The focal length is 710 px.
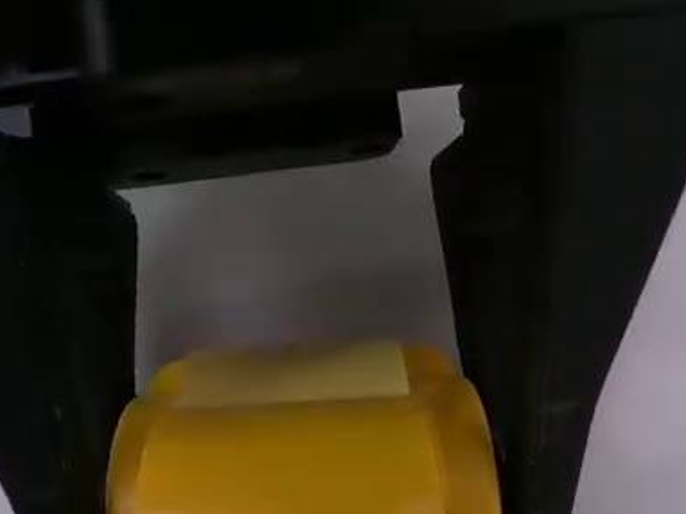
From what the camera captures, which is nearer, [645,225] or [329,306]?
[645,225]

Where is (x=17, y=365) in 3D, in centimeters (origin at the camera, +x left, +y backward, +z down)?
(3.7, -7.8, 1.2)

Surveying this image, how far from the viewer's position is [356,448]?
76 millimetres

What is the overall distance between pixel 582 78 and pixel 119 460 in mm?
69

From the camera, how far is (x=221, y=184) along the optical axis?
153mm

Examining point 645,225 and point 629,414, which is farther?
point 629,414

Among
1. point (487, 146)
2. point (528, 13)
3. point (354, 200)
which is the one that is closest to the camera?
point (528, 13)

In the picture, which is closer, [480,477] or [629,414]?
[480,477]

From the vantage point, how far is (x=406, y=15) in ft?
0.236

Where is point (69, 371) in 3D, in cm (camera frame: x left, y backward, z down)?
(3.3, -8.1, 1.4)

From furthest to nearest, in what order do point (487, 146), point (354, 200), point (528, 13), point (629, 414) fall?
1. point (354, 200)
2. point (629, 414)
3. point (487, 146)
4. point (528, 13)

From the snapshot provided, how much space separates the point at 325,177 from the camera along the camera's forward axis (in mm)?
154

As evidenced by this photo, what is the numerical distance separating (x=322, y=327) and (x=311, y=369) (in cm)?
4.5

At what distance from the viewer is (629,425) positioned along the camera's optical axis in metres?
0.127

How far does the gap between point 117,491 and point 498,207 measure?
6.1 cm

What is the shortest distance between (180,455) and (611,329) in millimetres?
54

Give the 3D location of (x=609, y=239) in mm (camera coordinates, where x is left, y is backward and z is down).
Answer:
(-30, -82, -2)

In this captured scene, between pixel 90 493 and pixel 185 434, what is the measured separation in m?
0.018

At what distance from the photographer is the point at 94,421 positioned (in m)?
0.086

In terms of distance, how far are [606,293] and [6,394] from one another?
0.071m

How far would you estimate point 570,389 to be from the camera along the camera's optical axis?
9.1 cm

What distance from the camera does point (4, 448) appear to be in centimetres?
8.0

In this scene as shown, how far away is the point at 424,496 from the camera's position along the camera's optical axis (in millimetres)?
73
